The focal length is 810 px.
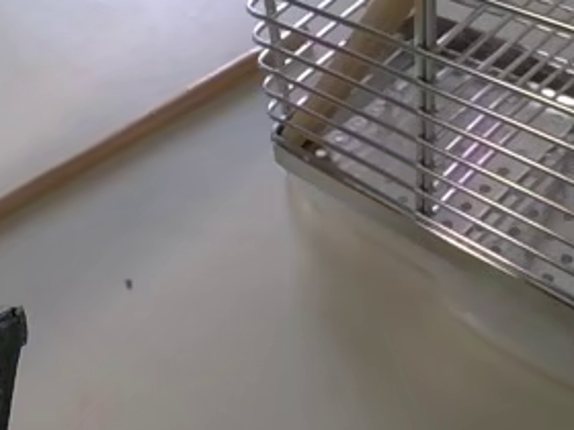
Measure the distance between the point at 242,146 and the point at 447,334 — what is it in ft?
0.381

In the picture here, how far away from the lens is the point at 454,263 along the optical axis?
10.50 inches

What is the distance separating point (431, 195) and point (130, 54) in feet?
0.588

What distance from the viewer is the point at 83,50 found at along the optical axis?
382 millimetres

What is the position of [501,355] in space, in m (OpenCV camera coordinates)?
(0.063, 0.042, 0.249)

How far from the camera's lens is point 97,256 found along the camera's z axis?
0.967ft

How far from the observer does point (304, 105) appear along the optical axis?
10.83 inches

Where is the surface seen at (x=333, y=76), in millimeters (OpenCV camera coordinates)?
(14, -44, 265)

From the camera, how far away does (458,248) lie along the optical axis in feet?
0.841

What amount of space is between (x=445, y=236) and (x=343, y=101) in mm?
53

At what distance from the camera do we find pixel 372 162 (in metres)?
0.268

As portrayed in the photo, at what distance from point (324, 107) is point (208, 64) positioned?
10.2 cm

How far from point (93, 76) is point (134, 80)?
0.070ft

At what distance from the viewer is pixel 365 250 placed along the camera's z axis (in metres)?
0.285

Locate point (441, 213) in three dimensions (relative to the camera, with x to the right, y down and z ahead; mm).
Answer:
(50, 0, 279)

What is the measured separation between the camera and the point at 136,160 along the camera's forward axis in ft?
1.073

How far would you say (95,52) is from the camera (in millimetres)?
379
